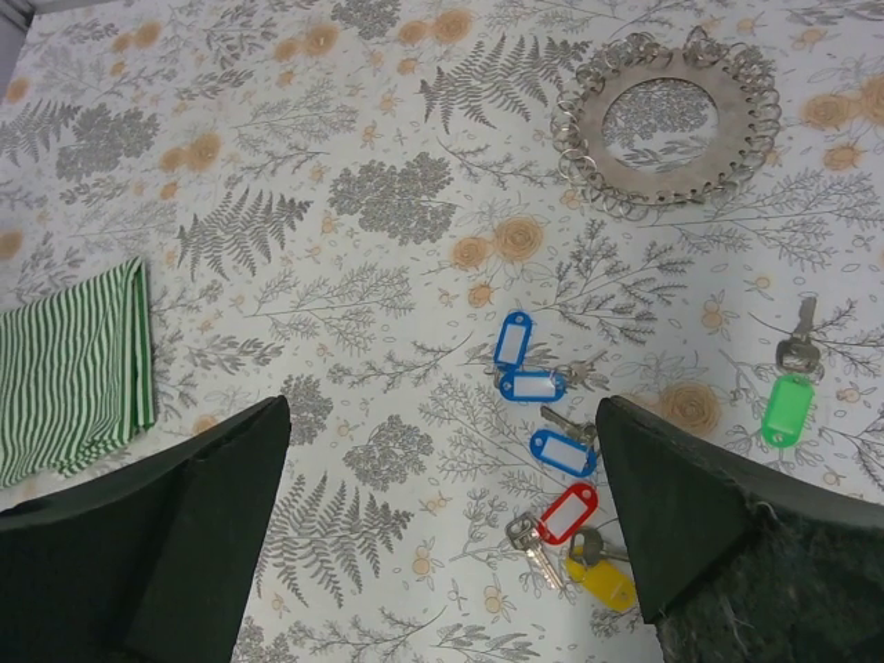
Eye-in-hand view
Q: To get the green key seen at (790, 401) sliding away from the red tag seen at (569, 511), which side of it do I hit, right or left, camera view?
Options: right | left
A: left
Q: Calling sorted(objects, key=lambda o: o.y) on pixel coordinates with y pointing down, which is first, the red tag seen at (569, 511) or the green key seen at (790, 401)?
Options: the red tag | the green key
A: the green key
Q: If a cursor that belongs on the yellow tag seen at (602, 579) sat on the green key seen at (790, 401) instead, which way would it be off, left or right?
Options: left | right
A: right
